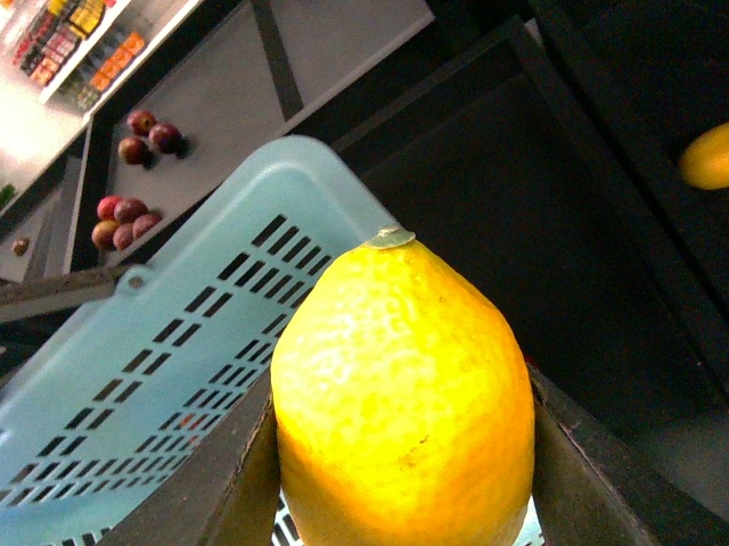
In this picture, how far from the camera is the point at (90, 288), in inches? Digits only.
9

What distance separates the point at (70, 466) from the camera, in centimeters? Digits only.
32

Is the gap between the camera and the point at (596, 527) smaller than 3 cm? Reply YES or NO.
NO

